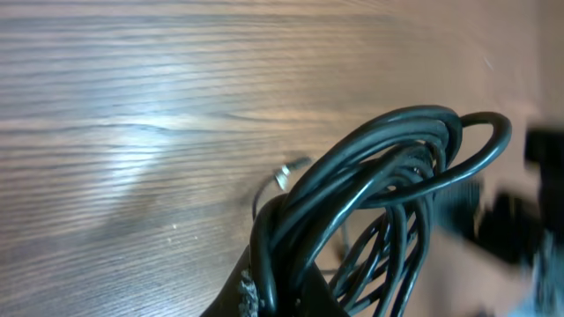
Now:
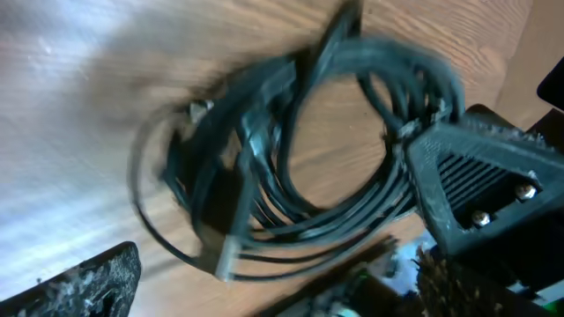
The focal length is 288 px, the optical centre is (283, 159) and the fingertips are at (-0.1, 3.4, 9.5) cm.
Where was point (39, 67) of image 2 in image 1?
[170, 239]
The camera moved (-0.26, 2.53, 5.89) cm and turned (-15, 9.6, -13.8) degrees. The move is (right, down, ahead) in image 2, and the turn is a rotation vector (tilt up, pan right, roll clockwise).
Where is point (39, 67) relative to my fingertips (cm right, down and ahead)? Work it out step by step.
In image 1: (170, 239)
Lens distortion: small
Without the rotation = (170, 239) rotated by (15, -9.6, 13.8) degrees = (106, 129)
Parallax in x = 106 - 39 = 67 px
Pixels from centre = 106 - 283 = -177 px
Depth = (focal length * move right - pixels from centre * move ahead) / parallax = (288 * (-0.26) - (-177) * 5.89) / 67 = (-74.88 - (-1042.53)) / 67 = 967.65 / 67 = 14.4 cm
Right of the camera: about -12.4 cm
Down from the camera: about -4.7 cm
Offset = (right, down, depth) - fingertips = (-12.4, -4.7, 14.4) - (-0.1, 3.4, 9.5) = (-12.3, -8.1, 4.9) cm
Between the fingers? no
